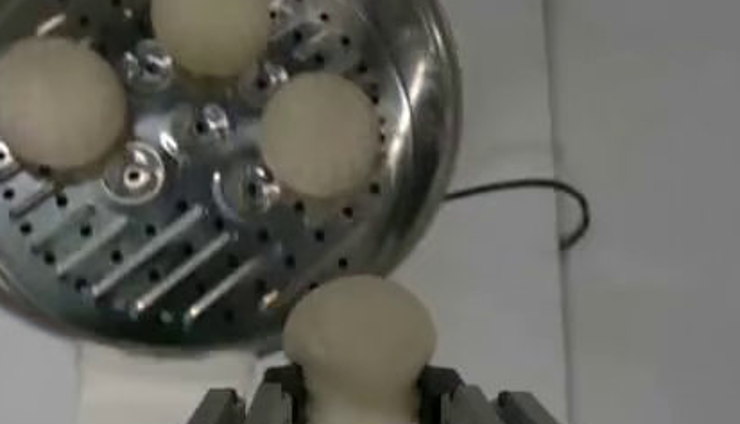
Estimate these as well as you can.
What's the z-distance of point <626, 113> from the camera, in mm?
approximately 618 millimeters
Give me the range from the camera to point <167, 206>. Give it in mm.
approximately 357 millimeters
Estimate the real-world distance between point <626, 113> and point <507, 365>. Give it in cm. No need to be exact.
approximately 29 centimeters
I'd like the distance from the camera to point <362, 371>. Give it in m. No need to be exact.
approximately 0.22 meters
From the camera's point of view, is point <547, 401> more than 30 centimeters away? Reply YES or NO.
YES
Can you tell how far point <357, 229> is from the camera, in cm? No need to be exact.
approximately 38 centimeters
